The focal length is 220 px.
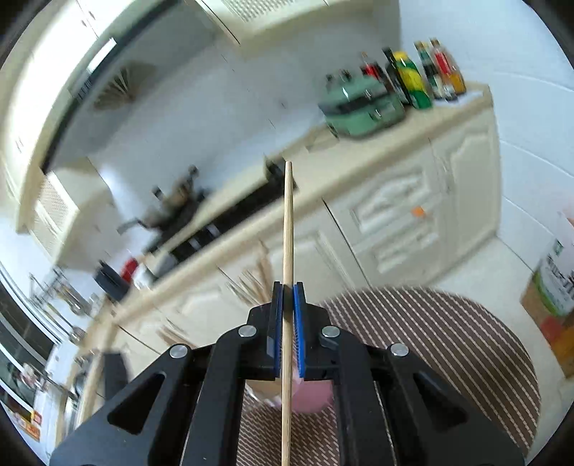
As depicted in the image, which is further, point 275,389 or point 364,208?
point 364,208

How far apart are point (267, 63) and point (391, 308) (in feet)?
3.563

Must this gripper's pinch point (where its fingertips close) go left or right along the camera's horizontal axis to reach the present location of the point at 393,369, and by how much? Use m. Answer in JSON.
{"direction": "right", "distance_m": 0.035}

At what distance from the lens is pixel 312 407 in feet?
0.786

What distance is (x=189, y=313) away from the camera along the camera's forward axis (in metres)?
0.810

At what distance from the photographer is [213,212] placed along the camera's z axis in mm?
727

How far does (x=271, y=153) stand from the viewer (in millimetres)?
1065

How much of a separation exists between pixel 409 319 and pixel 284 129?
0.989m

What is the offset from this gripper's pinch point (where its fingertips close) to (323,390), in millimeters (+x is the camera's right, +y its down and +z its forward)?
(50, 183, 121)

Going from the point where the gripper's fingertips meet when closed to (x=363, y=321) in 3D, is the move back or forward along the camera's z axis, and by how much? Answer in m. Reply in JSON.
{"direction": "forward", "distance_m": 0.204}

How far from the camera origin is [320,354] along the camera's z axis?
0.072m

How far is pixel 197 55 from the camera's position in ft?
2.449

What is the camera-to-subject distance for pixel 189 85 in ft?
2.712

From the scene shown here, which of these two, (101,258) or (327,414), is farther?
(101,258)

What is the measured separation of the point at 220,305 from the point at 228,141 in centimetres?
76.6

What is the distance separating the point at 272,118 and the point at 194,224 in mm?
632

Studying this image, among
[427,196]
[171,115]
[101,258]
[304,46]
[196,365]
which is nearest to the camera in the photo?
[196,365]

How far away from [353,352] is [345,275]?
2.421 ft

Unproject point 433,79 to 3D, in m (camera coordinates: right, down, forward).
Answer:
(0.562, -0.590, 0.544)

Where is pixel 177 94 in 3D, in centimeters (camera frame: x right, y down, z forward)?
(-53.9, -69.0, 84.0)

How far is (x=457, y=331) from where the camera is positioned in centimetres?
21.9

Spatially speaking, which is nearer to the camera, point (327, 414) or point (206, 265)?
point (327, 414)

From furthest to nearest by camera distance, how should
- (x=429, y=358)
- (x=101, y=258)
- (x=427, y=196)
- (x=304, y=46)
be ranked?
(x=101, y=258)
(x=304, y=46)
(x=427, y=196)
(x=429, y=358)

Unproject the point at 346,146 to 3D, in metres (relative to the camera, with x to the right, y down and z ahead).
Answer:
(0.210, -0.306, 0.716)

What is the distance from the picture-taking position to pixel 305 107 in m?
0.953

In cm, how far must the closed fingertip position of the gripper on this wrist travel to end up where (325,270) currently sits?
63.8

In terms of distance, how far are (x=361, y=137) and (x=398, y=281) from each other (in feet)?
1.951
